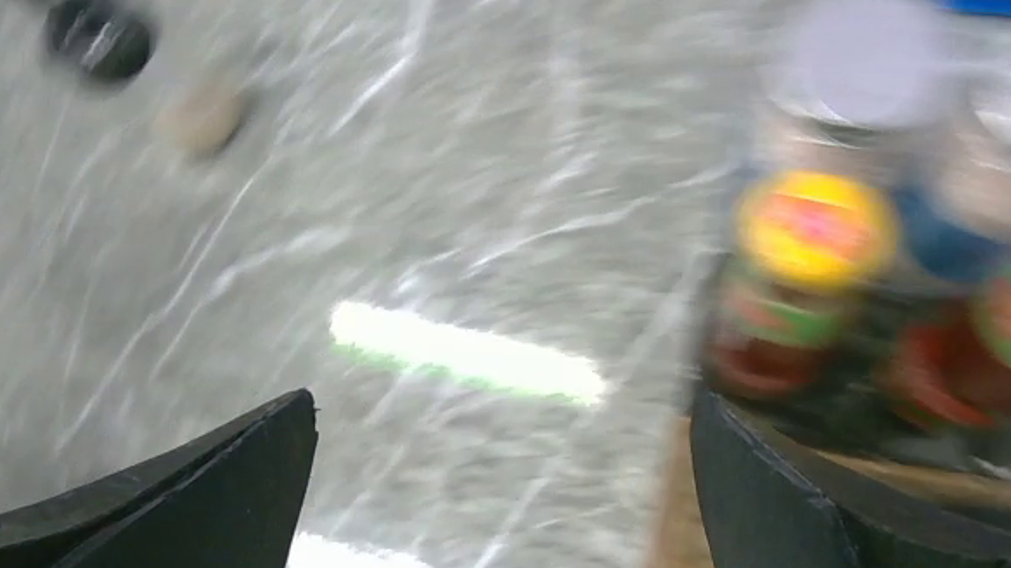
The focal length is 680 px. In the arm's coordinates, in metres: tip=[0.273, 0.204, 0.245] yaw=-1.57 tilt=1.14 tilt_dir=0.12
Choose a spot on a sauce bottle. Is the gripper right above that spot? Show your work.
Sauce bottle: at (817, 232)
Spot straight below the gripper: (625, 464)
Gap right in the picture: about 0.077 m
Gap up in the picture: about 0.052 m
Picture right, in the arm's axes = (cos(yaw), sin(yaw)) = (cos(-1.57), sin(-1.57)) = (0.001, -1.000)
Picture up, in the arm's axes = (-sin(yaw), cos(yaw)) = (1.000, 0.001)
Move = gap right * picture right + gap up * picture up = 0.077 * (0.001, -1.000) + 0.052 * (1.000, 0.001) = (0.052, -0.077) m
New position = tip + move = (0.273, 0.204) + (0.052, -0.077) = (0.325, 0.127) m
Distance to move = sqrt(0.052^2 + (-0.077)^2) = 0.093 m
Lined up (within 0.02 m)? 0.093 >= 0.02, so no
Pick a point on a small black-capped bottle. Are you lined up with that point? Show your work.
Small black-capped bottle: at (96, 33)
Spot straight below the gripper: (625, 464)
Gap right in the picture: about -0.282 m
Gap up in the picture: about 0.240 m
Picture right, in the arm's axes = (cos(yaw), sin(yaw)) = (cos(-1.57), sin(-1.57)) = (0.001, -1.000)
Picture up, in the arm's axes = (-sin(yaw), cos(yaw)) = (1.000, 0.001)
Move = gap right * picture right + gap up * picture up = -0.282 * (0.001, -1.000) + 0.240 * (1.000, 0.001) = (0.240, 0.282) m
New position = tip + move = (0.273, 0.204) + (0.240, 0.282) = (0.513, 0.486) m
Distance to move = sqrt(0.240^2 + 0.282^2) = 0.370 m
Lined up (within 0.02 m)? 0.370 >= 0.02, so no
